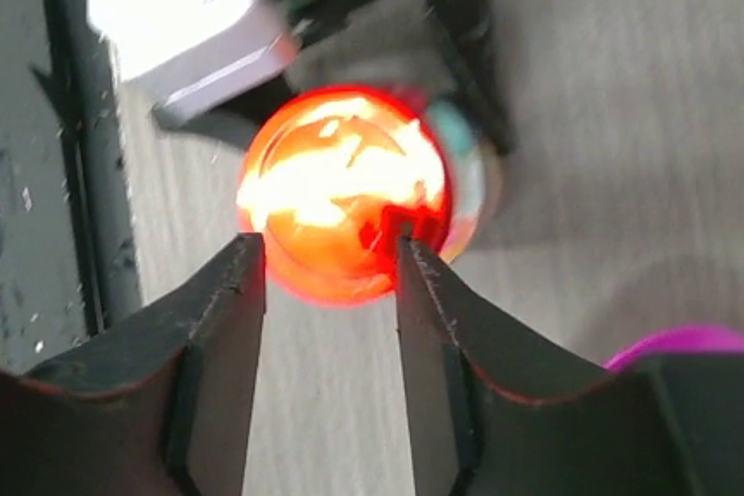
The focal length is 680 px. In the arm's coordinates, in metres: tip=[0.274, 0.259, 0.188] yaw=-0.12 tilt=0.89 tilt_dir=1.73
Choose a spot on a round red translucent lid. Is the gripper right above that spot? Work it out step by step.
Round red translucent lid: pixel (343, 173)
Where the gripper would land: (453, 201)
Offset right in the picture ≈ -0.009 m
Offset up in the picture ≈ 0.017 m
Picture right, in the arm's axes = (cos(yaw), sin(yaw)) = (cos(-0.12), sin(-0.12)) = (0.993, -0.120)
Picture up, in the arm's axes = (-sin(yaw), cos(yaw)) = (0.120, 0.993)
Move = offset right × picture right + offset up × picture up = -0.009 × (0.993, -0.120) + 0.017 × (0.120, 0.993) = (-0.007, 0.018) m
Goal = tip + move = (0.274, 0.259) + (-0.007, 0.018) = (0.267, 0.277) m
Length of the move = √((-0.007)² + 0.018²) = 0.019 m
Lined up (within 0.02 m)? 0.019 < 0.02, so yes
